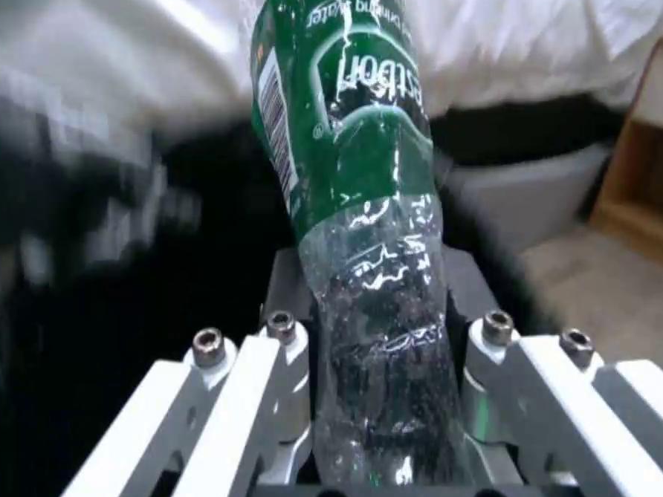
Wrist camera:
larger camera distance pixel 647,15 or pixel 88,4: pixel 647,15
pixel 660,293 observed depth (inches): 34.8
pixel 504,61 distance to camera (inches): 27.6
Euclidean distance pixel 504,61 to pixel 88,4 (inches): 26.7
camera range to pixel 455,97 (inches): 26.7
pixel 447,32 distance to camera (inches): 23.5
